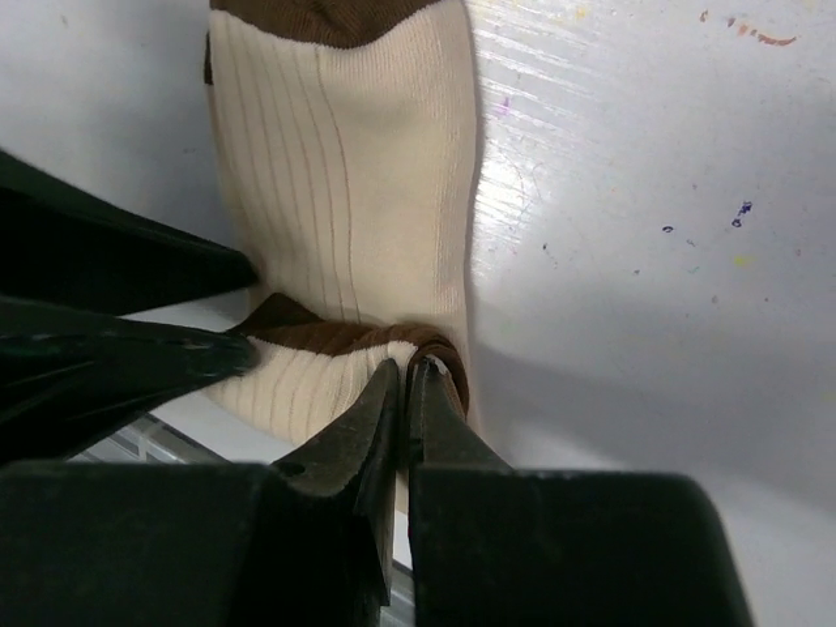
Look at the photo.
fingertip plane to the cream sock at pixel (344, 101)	5 cm
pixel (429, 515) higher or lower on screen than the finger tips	lower
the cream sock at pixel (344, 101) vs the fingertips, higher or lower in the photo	higher
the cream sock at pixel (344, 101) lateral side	left
